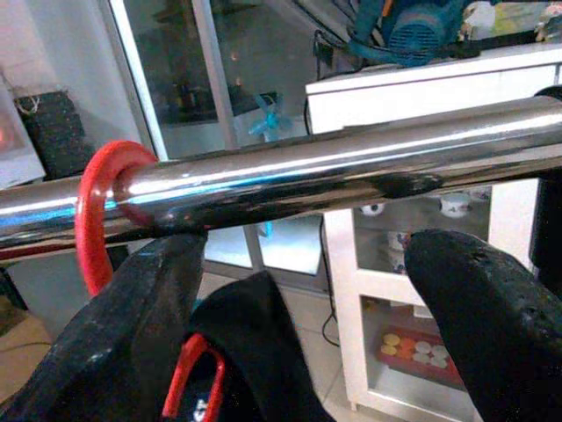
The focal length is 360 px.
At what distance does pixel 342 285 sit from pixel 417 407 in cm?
34.1

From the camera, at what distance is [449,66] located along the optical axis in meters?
0.505

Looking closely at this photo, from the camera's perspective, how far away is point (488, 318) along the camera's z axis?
0.228ft

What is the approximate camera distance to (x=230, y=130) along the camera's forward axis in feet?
3.983

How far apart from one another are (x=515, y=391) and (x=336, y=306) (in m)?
0.758

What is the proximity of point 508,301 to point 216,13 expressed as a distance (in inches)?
51.78

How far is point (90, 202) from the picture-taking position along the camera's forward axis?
9.0 centimetres

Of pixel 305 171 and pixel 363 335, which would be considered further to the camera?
pixel 363 335

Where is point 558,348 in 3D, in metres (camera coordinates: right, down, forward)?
(0.044, 0.023, 0.056)

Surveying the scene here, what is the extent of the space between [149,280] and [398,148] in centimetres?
7.3

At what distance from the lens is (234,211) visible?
0.101 meters

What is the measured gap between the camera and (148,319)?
0.063 m

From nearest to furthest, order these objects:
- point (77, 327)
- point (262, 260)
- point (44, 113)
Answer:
point (77, 327) → point (44, 113) → point (262, 260)

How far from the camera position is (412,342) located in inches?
36.32

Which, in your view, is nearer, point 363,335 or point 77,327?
point 77,327

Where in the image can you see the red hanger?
(98,212)

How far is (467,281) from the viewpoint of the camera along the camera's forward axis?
0.076 m

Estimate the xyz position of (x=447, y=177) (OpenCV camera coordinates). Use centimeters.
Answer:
(4.8, -0.8, 10.2)
